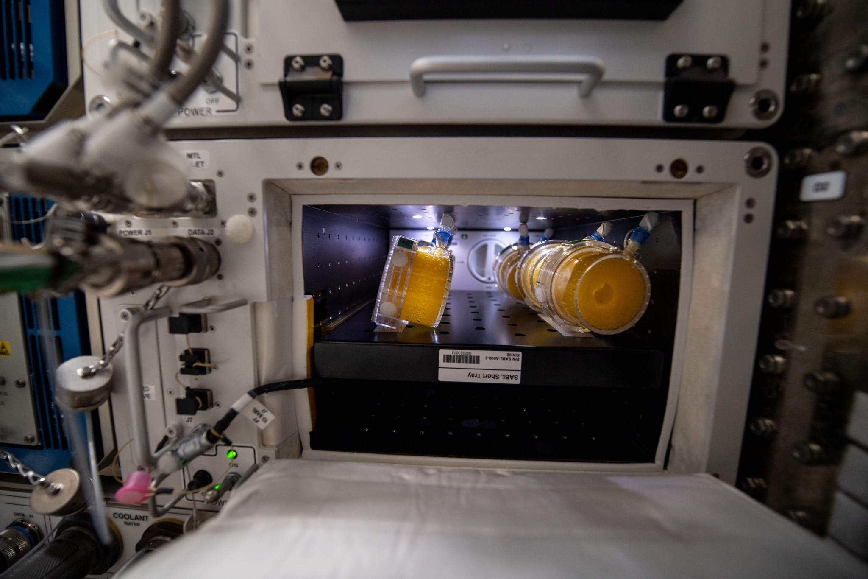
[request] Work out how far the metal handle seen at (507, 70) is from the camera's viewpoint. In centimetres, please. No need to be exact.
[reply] About 22 centimetres
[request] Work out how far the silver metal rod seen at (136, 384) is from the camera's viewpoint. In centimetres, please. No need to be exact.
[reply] About 24 centimetres
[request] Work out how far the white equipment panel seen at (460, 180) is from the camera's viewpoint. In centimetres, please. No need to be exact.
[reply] About 26 centimetres
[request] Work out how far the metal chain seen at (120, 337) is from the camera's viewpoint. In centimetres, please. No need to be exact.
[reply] About 26 centimetres
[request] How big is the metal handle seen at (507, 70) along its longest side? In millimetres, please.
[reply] About 113 millimetres
